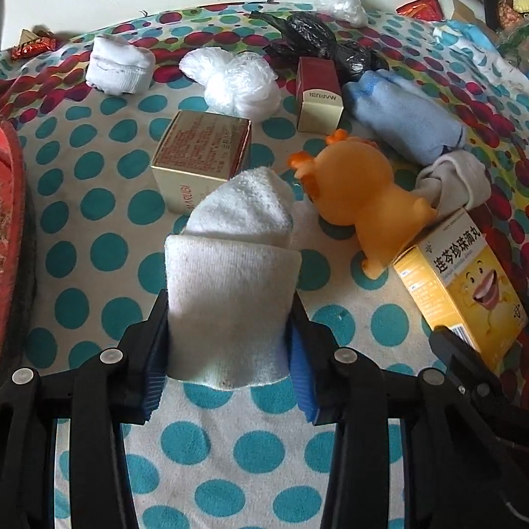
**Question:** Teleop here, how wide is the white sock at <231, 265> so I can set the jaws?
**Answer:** That'd be about 4.4cm.

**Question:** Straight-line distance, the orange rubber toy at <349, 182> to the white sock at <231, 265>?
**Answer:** Approximately 8.7cm.

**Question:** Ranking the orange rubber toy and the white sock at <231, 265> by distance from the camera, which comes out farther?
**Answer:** It's the orange rubber toy.

